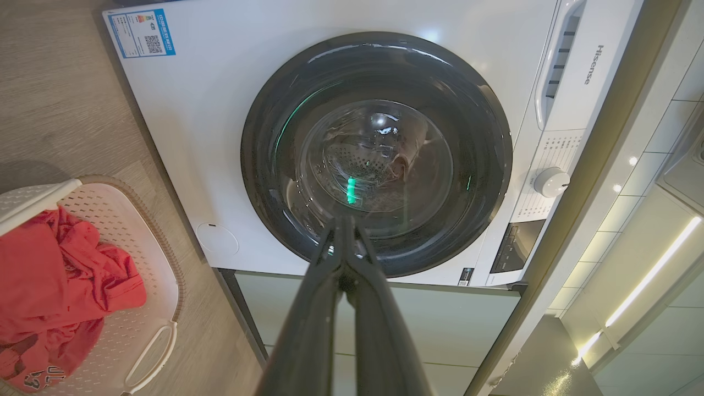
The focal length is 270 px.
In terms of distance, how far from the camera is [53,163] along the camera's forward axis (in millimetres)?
387

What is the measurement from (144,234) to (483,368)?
102.9 centimetres

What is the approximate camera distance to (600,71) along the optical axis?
14.52 inches

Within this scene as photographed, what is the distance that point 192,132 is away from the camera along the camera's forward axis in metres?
0.513

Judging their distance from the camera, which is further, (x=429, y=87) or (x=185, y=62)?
(x=185, y=62)

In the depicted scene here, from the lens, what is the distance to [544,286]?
606mm

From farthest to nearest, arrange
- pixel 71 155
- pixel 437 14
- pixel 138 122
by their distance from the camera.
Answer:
pixel 138 122 > pixel 71 155 > pixel 437 14

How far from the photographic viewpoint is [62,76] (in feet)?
1.284

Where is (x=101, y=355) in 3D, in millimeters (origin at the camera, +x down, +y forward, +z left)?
(252, 388, 380)

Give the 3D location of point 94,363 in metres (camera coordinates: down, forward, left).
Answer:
(0.260, 0.378, 0.382)

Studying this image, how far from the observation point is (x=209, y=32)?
1.350 feet

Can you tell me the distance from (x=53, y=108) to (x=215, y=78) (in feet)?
0.793

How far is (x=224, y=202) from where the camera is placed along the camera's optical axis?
59.5 centimetres

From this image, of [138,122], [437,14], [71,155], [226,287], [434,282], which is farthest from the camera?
[226,287]

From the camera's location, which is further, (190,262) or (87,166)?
(190,262)

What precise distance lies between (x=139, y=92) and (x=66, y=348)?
1.417 ft

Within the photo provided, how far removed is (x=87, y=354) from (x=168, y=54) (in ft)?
1.607

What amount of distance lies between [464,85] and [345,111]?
190mm

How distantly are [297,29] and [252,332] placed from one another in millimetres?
970

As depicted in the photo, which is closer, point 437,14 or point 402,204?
point 437,14

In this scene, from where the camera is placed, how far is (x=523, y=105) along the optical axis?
406 mm

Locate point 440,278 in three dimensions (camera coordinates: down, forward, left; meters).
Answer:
(0.212, 0.648, -0.217)

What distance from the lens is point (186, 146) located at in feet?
1.745
